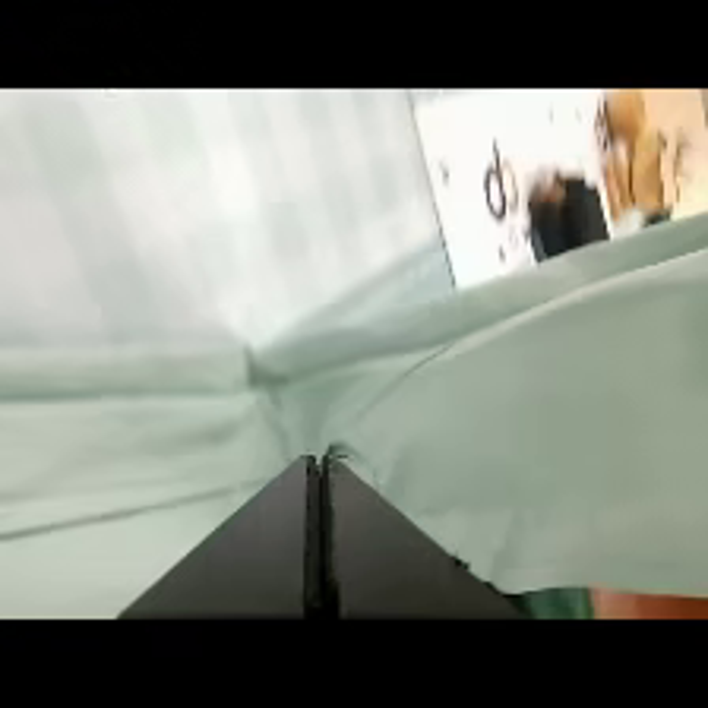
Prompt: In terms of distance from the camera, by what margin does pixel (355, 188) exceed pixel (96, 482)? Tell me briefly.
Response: The additional distance from the camera to pixel (355, 188), beyond pixel (96, 482), is 8.4 inches.

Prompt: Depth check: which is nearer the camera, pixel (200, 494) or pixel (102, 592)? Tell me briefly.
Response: Of pixel (200, 494) and pixel (102, 592), the one in front from the camera's view is pixel (102, 592).

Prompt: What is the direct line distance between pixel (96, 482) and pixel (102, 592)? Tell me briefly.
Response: Pixel (96, 482) and pixel (102, 592) sit about 2.1 inches from each other.

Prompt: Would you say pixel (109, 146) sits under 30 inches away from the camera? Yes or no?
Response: Yes

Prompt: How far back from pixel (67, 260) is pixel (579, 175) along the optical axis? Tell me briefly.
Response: Measured from the camera, pixel (579, 175) sits behind pixel (67, 260) by 29.1 inches.

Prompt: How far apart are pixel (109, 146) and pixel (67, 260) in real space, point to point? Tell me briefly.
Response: Pixel (67, 260) lies at a distance from pixel (109, 146) of about 2.6 inches.

